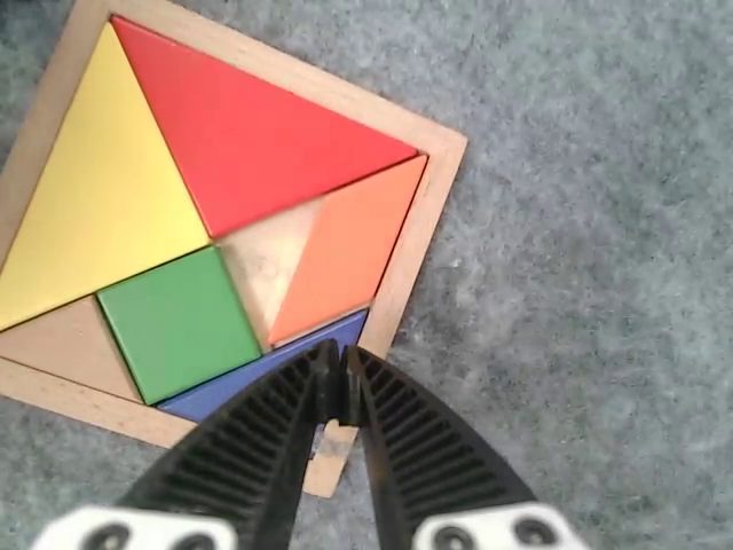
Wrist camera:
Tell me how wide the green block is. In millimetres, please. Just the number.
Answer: 35
